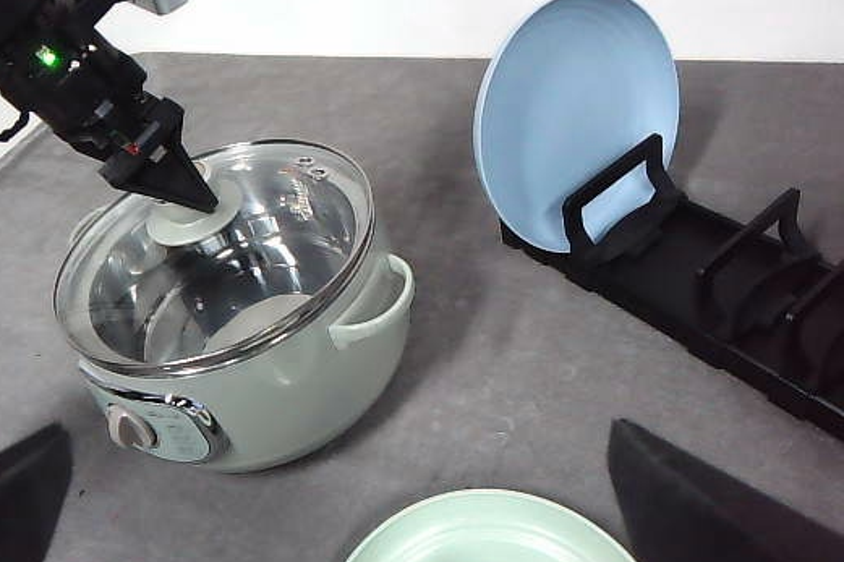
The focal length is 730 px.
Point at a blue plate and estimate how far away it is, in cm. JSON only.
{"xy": [579, 85], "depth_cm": 58.5}
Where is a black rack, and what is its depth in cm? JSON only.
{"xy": [752, 300], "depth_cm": 51.9}
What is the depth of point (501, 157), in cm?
56.0
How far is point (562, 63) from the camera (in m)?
0.572
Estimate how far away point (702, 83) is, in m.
0.731
